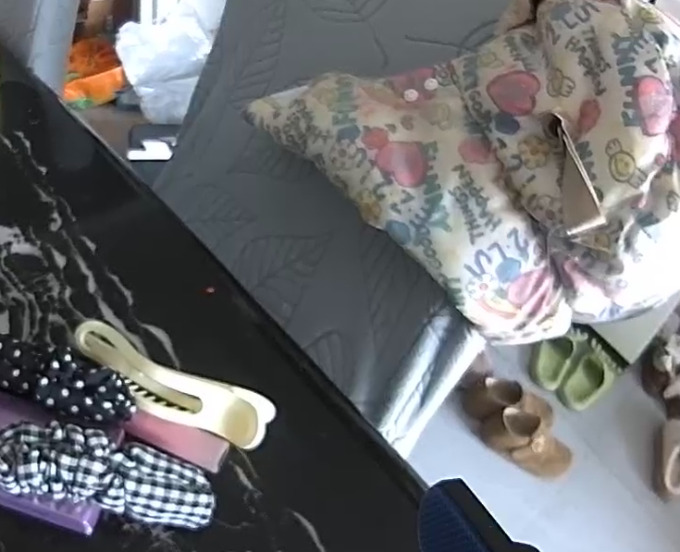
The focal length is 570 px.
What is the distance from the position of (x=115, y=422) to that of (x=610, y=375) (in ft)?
4.936

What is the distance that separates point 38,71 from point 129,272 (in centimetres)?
42.3

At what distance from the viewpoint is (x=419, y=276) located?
0.447 m

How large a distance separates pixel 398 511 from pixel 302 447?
5.8cm

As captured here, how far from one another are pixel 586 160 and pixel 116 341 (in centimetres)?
28.2

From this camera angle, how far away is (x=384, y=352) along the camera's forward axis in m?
0.461

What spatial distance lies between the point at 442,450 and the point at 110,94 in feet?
5.345

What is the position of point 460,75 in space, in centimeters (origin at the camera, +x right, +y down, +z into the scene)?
(9.1, -14.0, 38.4)

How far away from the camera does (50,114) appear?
462 mm

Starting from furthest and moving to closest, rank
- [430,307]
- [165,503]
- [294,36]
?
[294,36]
[430,307]
[165,503]

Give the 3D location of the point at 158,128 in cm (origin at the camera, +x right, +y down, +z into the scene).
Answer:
(-55.9, -48.0, 171.0)

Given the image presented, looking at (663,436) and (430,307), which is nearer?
(430,307)

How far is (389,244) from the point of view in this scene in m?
0.464

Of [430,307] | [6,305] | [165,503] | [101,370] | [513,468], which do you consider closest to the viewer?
[165,503]

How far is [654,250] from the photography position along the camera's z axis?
0.305 metres

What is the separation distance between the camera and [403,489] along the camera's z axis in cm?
27.2

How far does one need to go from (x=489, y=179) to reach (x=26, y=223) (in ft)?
1.014

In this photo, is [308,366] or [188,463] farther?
[308,366]

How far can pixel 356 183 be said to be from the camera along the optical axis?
0.382 meters

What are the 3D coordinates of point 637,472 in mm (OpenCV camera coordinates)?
(813, 476, 1289)

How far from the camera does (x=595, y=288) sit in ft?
1.160

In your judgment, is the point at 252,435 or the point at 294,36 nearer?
the point at 252,435

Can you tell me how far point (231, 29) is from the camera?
21.80 inches
